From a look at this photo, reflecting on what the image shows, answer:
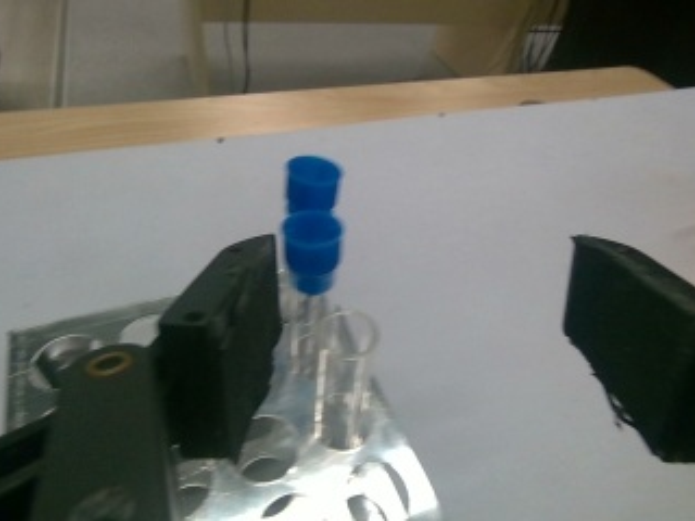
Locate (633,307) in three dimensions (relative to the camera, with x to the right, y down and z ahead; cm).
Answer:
(4.9, 0.8, 7.7)

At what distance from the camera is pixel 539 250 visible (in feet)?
1.04

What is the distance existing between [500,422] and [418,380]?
0.145 ft

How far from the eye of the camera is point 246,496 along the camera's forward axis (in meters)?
0.12

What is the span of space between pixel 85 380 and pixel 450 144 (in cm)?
37.2

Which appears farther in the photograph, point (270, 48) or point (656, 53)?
point (270, 48)

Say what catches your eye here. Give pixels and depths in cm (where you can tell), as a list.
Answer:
- uncapped clear tube (346,376)
- metal rack (350,480): 12.8 cm

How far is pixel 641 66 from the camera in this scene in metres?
1.28

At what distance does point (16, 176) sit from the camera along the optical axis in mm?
310

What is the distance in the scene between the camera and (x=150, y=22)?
2.20 metres

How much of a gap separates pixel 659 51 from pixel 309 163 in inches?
58.74

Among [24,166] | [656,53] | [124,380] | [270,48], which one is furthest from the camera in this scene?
[270,48]

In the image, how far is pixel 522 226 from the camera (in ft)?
1.09

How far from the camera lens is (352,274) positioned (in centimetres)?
28.1

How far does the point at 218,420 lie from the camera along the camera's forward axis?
76 mm

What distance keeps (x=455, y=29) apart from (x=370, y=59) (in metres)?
0.39

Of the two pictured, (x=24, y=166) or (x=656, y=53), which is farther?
(x=656, y=53)

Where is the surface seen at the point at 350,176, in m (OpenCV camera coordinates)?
(0.003, -0.062, 0.349)
